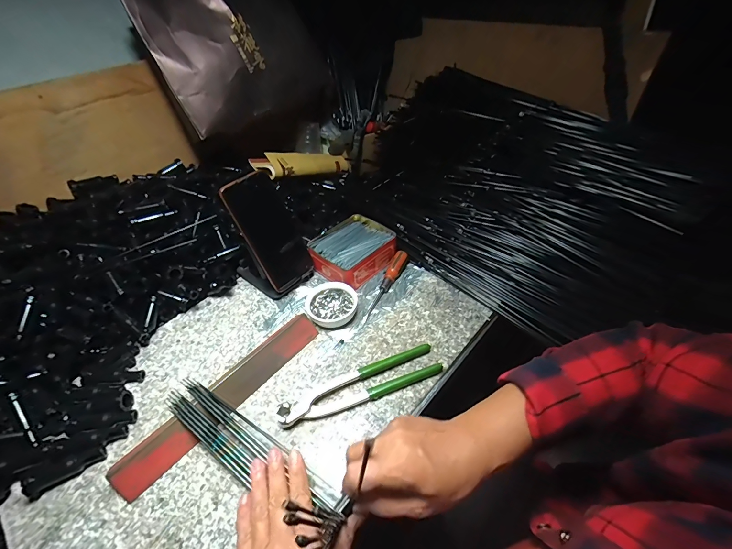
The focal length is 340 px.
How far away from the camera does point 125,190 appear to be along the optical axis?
0.565 meters

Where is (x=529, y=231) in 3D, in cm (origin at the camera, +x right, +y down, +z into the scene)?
(25.4, -6.7, 53.2)

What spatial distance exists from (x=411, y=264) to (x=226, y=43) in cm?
46.5

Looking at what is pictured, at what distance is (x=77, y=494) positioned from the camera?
348mm

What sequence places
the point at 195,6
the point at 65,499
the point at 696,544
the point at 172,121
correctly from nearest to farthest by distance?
1. the point at 696,544
2. the point at 65,499
3. the point at 195,6
4. the point at 172,121

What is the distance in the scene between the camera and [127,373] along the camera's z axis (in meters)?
0.435

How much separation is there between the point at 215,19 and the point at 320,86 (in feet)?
0.789

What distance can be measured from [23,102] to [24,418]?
425 mm

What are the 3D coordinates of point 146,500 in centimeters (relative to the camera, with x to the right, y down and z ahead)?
(-21.7, 22.4, 34.0)

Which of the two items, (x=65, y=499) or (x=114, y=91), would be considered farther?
(x=114, y=91)

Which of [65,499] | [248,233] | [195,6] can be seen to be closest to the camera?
[65,499]

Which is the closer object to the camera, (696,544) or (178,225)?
(696,544)

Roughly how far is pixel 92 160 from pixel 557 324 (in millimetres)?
755

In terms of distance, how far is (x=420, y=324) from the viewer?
0.484 metres

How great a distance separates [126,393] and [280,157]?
466 millimetres

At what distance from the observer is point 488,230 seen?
1.849ft

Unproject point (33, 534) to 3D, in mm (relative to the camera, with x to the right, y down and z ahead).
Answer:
(-314, 246, 325)

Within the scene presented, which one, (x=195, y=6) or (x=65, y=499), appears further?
(x=195, y=6)

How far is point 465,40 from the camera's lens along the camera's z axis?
0.757 meters

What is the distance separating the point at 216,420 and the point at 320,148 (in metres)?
0.639

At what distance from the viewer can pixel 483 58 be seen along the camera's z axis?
0.764 m

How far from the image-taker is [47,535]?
1.061 ft

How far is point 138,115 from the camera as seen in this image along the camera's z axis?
1.928 ft
